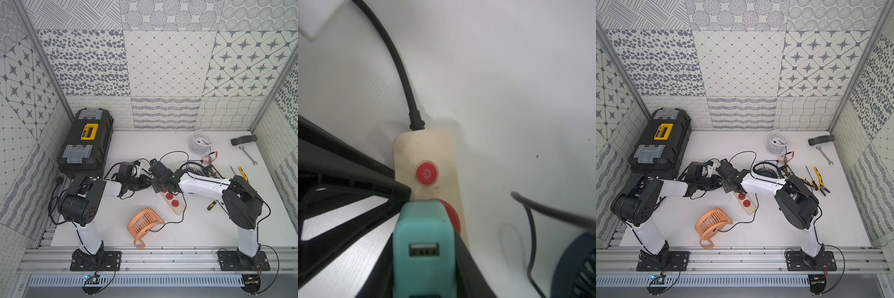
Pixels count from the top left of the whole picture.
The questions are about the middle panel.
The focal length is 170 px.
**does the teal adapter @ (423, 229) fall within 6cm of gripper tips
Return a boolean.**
True

